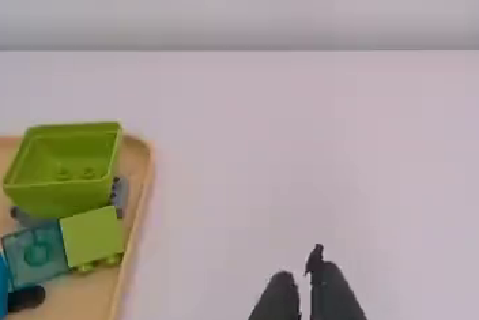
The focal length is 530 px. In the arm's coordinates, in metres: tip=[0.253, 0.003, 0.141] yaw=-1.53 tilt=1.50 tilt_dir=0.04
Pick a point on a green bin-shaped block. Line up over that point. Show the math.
Green bin-shaped block: pixel (64, 162)
Spot straight below the gripper: below the image
Error right in the image: about -0.166 m
Error up in the image: about 0.233 m
Image right, in the arm's axes = (cos(yaw), sin(yaw)) = (cos(-1.53), sin(-1.53)) = (0.041, -0.999)
Image up, in the arm's axes = (-sin(yaw), cos(yaw)) = (0.999, 0.041)
Move = error right * image right + error up * image up = -0.166 * (0.041, -0.999) + 0.233 * (0.999, 0.041) = (0.226, 0.175) m
New position = tip + move = (0.253, 0.003) + (0.226, 0.175) = (0.479, 0.178) m
Distance to move = sqrt(0.226^2 + 0.175^2) = 0.286 m
Already lined up (within 0.02 m)? 0.286 >= 0.02, so no
